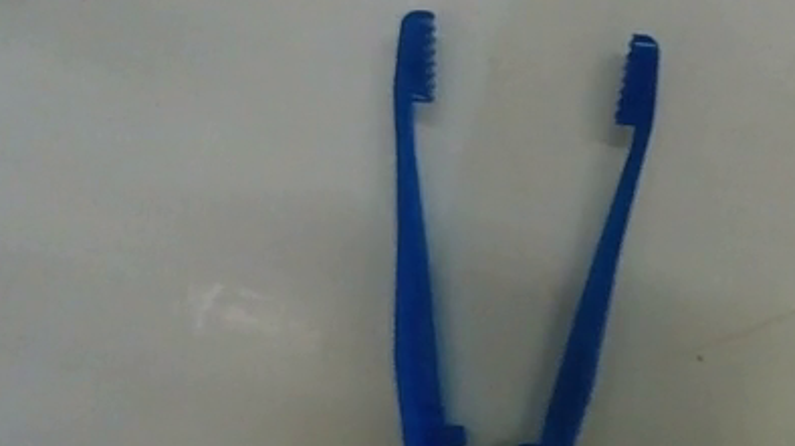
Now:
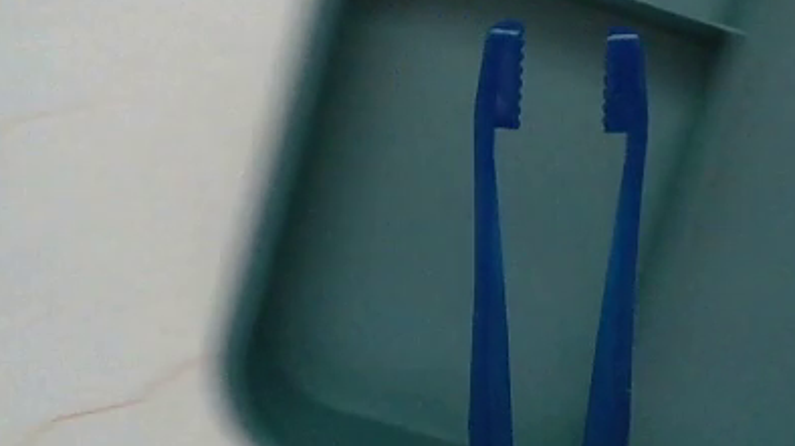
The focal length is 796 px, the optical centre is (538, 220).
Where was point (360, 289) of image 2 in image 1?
out of view
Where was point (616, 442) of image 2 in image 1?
on the gripper
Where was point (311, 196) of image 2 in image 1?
out of view
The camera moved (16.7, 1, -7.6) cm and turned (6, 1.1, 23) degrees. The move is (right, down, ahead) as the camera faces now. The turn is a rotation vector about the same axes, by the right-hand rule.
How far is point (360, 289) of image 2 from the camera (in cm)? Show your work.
Match in image 1: out of view, so can't triangulate
Estimated depth ≈ 17.4 cm
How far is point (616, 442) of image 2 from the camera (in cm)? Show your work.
Match in image 1: it moves with the camera, so can't triangulate
Estimated depth ≈ 8.8 cm
